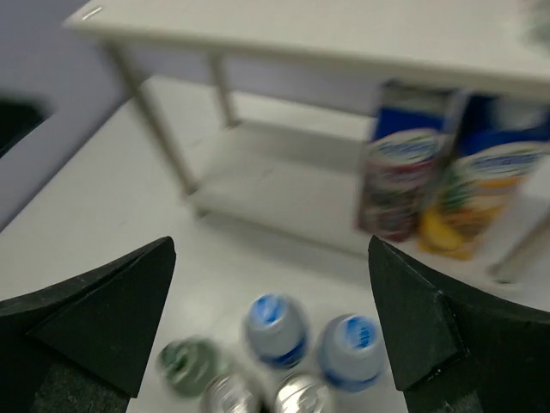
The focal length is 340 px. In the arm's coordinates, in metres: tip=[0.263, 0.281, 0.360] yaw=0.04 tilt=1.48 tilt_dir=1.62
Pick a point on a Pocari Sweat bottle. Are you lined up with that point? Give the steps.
Pocari Sweat bottle: at (276, 324)
Spot straight below the gripper: (308, 352)
Offset right in the image ≈ -0.021 m
Offset up in the image ≈ 0.008 m
Image right, in the arm's axes = (cos(yaw), sin(yaw)) = (cos(0.04), sin(0.04)) = (0.999, 0.040)
Image up, in the arm's axes = (-sin(yaw), cos(yaw)) = (-0.040, 0.999)
Move = offset right * image right + offset up * image up = -0.021 * (0.999, 0.040) + 0.008 * (-0.040, 0.999) = (-0.021, 0.007) m
Target = tip + move = (0.263, 0.281) + (-0.021, 0.007) = (0.242, 0.288) m
Length of the move = sqrt((-0.021)^2 + 0.007^2) = 0.022 m
Lined up (within 0.02 m)? 0.022 >= 0.02, so no
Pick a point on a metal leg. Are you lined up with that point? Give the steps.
Metal leg: at (129, 72)
Spot straight below the gripper: (308, 352)
Offset right in the image ≈ -0.174 m
Offset up in the image ≈ 0.255 m
Image right, in the arm's axes = (cos(yaw), sin(yaw)) = (cos(0.04), sin(0.04)) = (0.999, 0.040)
Image up, in the arm's axes = (-sin(yaw), cos(yaw)) = (-0.040, 0.999)
Move = offset right * image right + offset up * image up = -0.174 * (0.999, 0.040) + 0.255 * (-0.040, 0.999) = (-0.184, 0.248) m
Target = tip + move = (0.263, 0.281) + (-0.184, 0.248) = (0.079, 0.529) m
Length of the move = sqrt((-0.184)^2 + 0.248^2) = 0.309 m
Lined up (within 0.02 m)? 0.309 >= 0.02, so no
